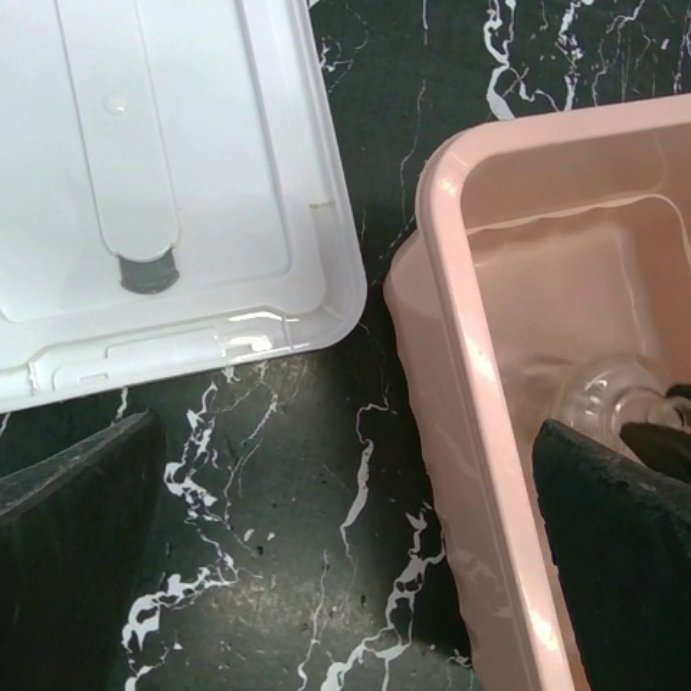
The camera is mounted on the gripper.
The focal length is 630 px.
Which half of the frame is the worse place to drop a tool that must not touch the white lid, right or left? -> left
If the arm jogs its gripper a bit to the left in the camera image, does that move it toward or away from the white lid? -> toward
